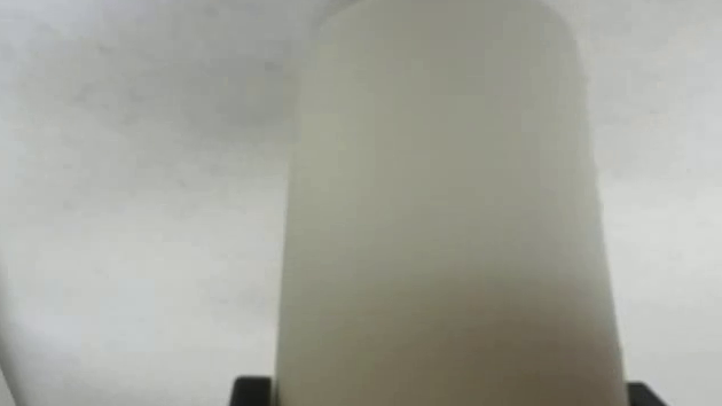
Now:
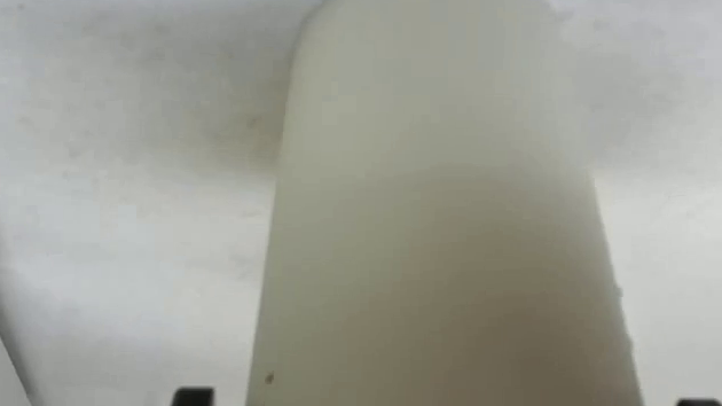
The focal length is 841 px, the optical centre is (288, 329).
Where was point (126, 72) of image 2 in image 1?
[110, 136]
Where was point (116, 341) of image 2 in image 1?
[112, 389]
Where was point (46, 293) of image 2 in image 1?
[48, 343]
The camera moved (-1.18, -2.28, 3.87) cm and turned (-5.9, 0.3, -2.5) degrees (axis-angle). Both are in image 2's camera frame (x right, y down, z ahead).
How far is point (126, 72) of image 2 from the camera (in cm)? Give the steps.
Same point in image 1: (110, 136)
Lens distortion: small
With the camera's turn undone = (110, 136) rotated by (5.9, -0.3, 2.5) degrees = (111, 34)
Disparity in y = 34 - 72 = -38 px
Pixels from centre = 34 - 329 = -295 px
Depth = (focal length * move down - pixels from centre * move ahead) / disparity = (841 * (-2.28) - (-295) * 3.87) / (-38) = (-1917.48 - (-1141.65)) / (-38) = -775.83 / (-38) = 20.4 cm
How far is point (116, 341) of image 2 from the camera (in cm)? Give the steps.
Same point in image 1: (112, 389)
Lens distortion: small
With the camera's turn undone = (112, 389) rotated by (5.9, -0.3, 2.5) degrees = (107, 295)
Disparity in y = 295 - 341 = -46 px
Pixels from centre = 295 - 329 = -34 px
Depth = (focal length * move down - pixels from centre * move ahead) / disparity = (841 * (-2.28) - (-34) * 3.87) / (-46) = (-1917.48 - (-131.58)) / (-46) = -1785.9 / (-46) = 38.8 cm
